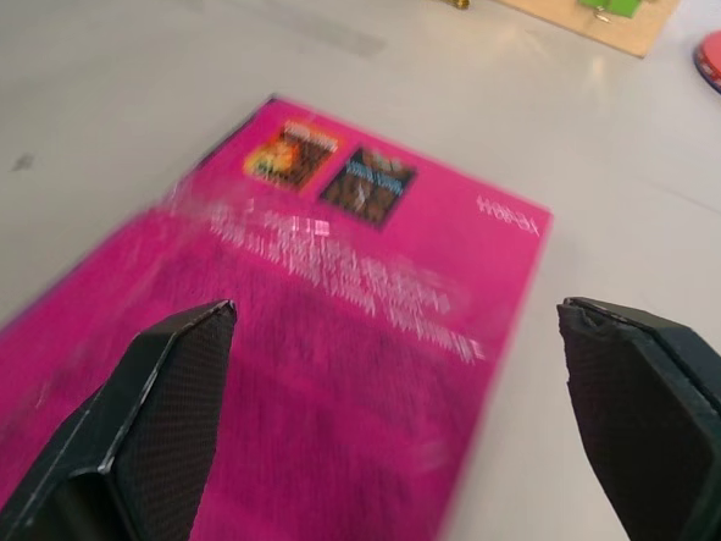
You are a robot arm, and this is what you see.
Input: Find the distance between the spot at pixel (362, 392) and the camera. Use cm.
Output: 14.8 cm
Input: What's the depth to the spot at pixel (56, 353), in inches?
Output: 5.6 in
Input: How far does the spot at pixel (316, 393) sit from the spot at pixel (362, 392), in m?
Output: 0.014 m
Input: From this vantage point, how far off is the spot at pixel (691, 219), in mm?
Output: 278 mm
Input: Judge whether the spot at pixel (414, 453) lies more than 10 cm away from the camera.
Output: Yes
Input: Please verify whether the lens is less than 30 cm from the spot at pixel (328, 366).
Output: Yes
